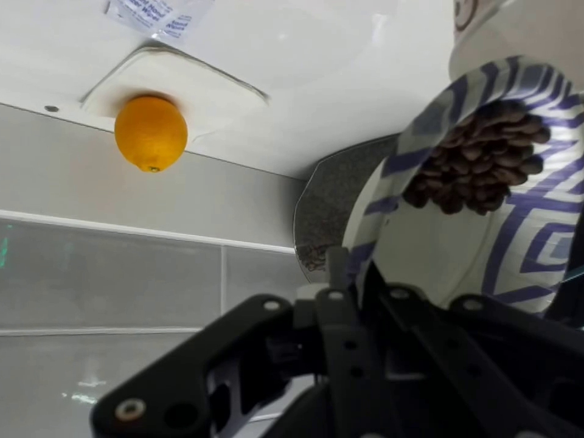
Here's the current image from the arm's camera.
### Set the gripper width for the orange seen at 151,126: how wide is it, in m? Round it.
approximately 0.06 m

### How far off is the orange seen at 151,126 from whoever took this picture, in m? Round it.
approximately 0.38 m

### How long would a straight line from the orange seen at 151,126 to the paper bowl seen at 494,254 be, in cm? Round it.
approximately 29 cm

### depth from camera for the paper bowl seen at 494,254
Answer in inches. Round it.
approximately 7 in

